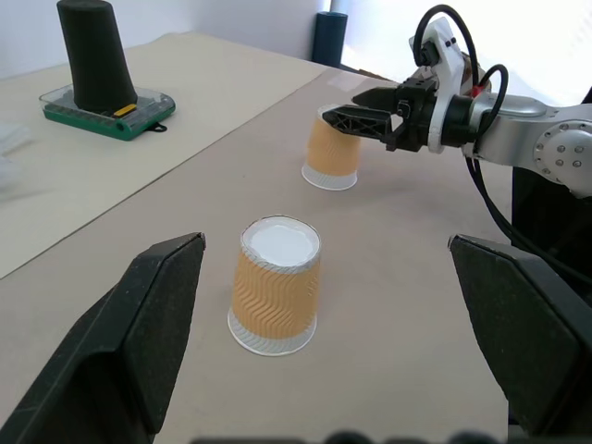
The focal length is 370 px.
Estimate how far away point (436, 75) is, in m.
0.337
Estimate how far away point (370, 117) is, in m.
0.356
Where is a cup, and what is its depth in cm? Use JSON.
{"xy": [272, 314], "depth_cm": 23.9}
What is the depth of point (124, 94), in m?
0.494
